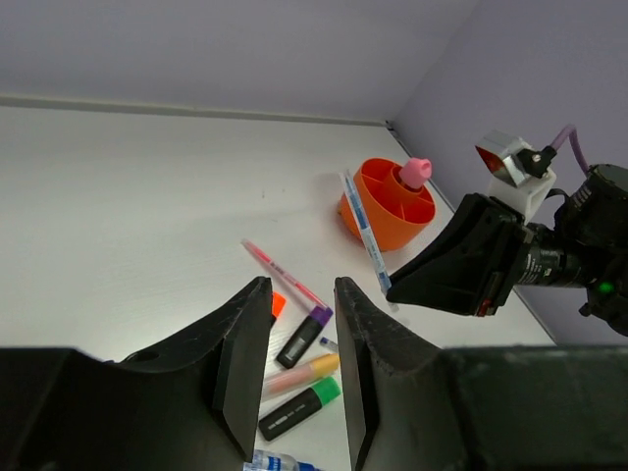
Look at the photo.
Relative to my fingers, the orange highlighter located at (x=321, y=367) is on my right.
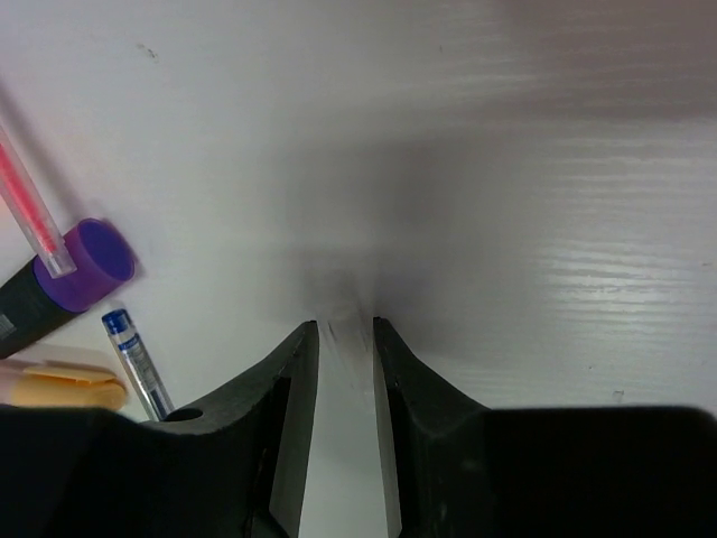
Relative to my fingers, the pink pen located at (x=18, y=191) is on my left.
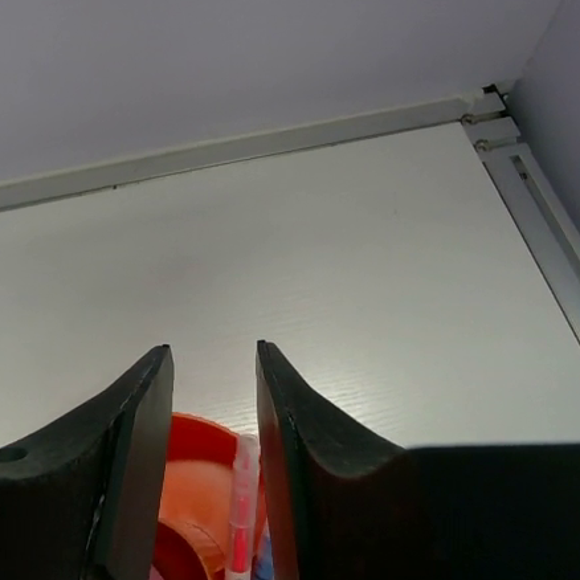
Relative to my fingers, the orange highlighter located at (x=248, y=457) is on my right.
